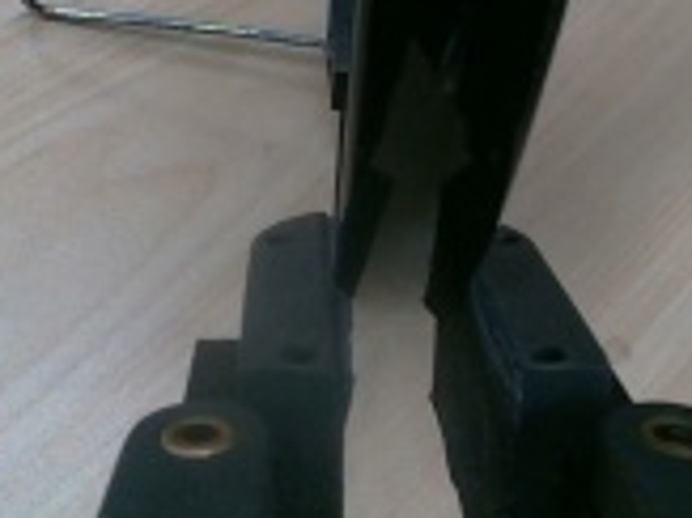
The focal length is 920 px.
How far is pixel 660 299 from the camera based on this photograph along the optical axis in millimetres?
209

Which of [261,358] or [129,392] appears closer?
[261,358]

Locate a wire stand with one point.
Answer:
(171, 2)

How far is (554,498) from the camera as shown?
0.08 metres

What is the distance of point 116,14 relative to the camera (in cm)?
20.6

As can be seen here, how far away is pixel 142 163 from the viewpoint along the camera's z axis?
0.19 metres

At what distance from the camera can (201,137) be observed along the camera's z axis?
0.20 meters

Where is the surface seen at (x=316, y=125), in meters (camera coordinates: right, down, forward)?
(-0.007, -0.030, 0.208)

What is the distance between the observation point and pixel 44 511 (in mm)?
156

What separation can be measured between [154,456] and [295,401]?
13mm

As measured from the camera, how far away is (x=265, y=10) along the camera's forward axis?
0.22m

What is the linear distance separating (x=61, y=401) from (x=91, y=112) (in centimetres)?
6.4

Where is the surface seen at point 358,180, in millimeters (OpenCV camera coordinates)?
(1, -7, 82)

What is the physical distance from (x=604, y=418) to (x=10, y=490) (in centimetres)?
11.5

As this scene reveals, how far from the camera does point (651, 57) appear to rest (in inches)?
9.61

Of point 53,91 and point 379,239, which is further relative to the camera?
point 53,91

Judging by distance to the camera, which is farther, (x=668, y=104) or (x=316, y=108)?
(x=668, y=104)

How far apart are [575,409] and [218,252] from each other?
0.12 m
